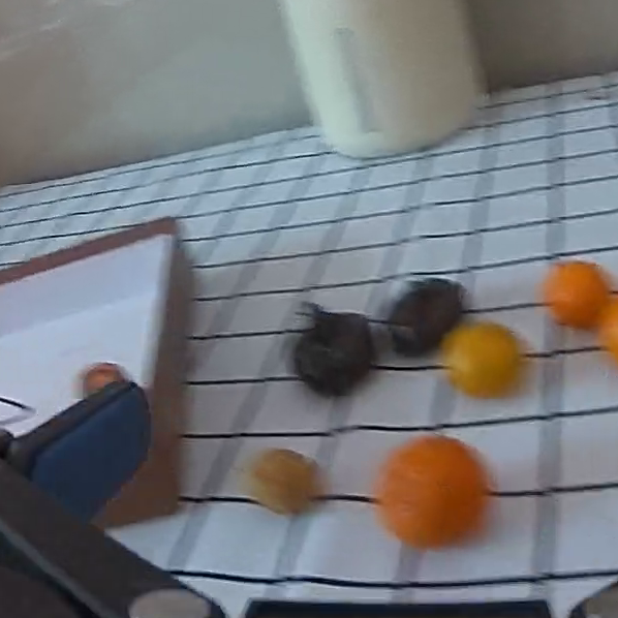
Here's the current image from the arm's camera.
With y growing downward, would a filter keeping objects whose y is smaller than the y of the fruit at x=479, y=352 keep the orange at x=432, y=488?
no
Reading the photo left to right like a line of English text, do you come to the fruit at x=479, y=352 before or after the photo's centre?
after
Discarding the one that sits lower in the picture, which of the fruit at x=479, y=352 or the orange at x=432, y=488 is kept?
the fruit
